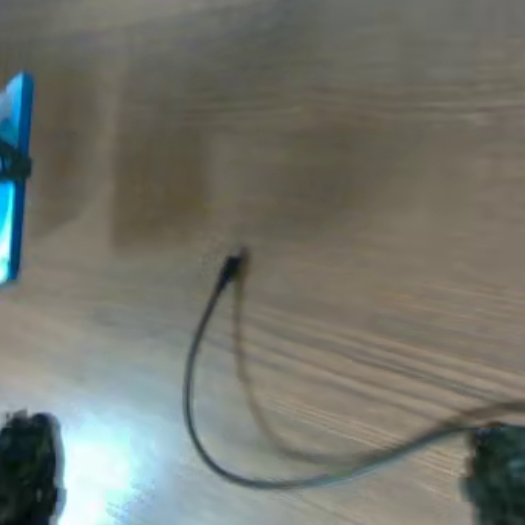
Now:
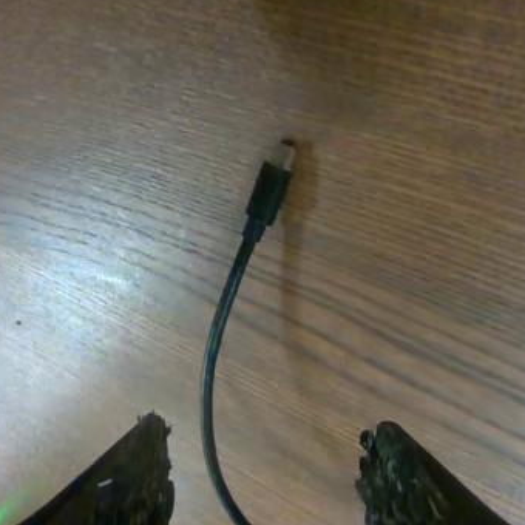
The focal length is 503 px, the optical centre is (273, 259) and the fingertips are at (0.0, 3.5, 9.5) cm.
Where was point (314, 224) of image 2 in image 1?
[256, 285]
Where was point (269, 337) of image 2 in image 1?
[226, 350]
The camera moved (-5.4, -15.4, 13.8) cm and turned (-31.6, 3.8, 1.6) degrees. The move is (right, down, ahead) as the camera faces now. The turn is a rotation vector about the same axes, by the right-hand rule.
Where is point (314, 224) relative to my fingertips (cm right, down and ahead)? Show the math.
Match in image 1: (256, 285)
Lens distortion: small
With the camera's turn undone = (256, 285) rotated by (31.6, -3.8, -1.6) degrees = (213, -15)
Shift in y = -15 - 224 = -239 px
Pixels from centre = -15 - 259 = -274 px
Depth = (focal length * move down - pixels from centre * move ahead) / shift = (503 * (-15.4) - (-274) * 13.8) / (-239) = (-7746.2 - (-3781.2)) / (-239) = -3965 / (-239) = 16.6 cm
Right of the camera = (x - centre x) * depth / focal length = (314 - 273) * 16.6 / 503 = 1.4 cm
Down from the camera = (y - centre y) * depth / focal length = (224 - 259) * 16.6 / 503 = -1.2 cm
From the fingertips = (right, down, depth) - fingertips = (1.4, -1.2, 16.6) - (0.0, 3.5, 9.5) = (1.4, -4.7, 7.1) cm
Would the fingertips close on that exact spot? no
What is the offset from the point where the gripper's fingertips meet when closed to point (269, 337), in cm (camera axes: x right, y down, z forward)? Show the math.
Match in image 1: (226, 350)
Lens distortion: small
With the camera's turn undone = (226, 350) rotated by (31.6, -3.8, -1.6) degrees = (186, 64)
Shift in y = 64 - 337 = -273 px
Pixels from centre = 64 - 259 = -195 px
Depth = (focal length * move down - pixels from centre * move ahead) / shift = (503 * (-15.4) - (-195) * 13.8) / (-273) = (-7746.2 - (-2691)) / (-273) = -5055.2 / (-273) = 18.5 cm
Right of the camera = (x - centre x) * depth / focal length = (269 - 273) * 18.5 / 503 = -0.1 cm
Down from the camera = (y - centre y) * depth / focal length = (337 - 259) * 18.5 / 503 = 2.9 cm
From the fingertips = (right, down, depth) - fingertips = (-0.1, 2.9, 18.5) - (0.0, 3.5, 9.5) = (-0.1, -0.6, 9.0) cm
Would the fingertips close on that exact spot? no
